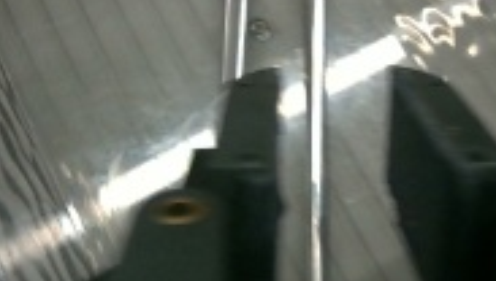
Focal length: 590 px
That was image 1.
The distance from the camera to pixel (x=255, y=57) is 18.4 cm.
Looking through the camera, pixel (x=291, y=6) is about 18.8 cm away.
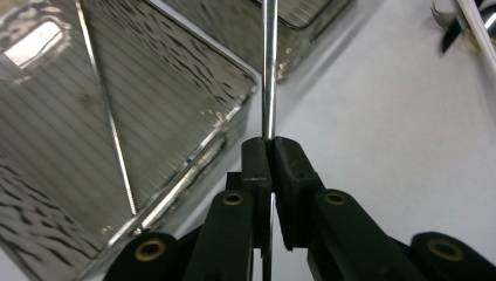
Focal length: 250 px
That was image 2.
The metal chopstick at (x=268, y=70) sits 8.4 cm from the camera.
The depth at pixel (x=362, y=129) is 23.6 cm.
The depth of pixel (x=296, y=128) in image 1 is 17.9 cm.
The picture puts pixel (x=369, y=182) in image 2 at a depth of 22.0 cm.
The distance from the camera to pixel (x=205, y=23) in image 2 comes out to 24.2 cm.
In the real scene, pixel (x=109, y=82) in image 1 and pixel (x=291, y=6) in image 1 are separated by 6.2 cm, point to point.
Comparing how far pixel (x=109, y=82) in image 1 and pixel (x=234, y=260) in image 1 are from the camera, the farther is pixel (x=109, y=82) in image 1.
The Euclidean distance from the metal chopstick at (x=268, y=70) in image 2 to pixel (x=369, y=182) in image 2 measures 17.9 cm.
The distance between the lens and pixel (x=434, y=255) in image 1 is 8.2 cm.
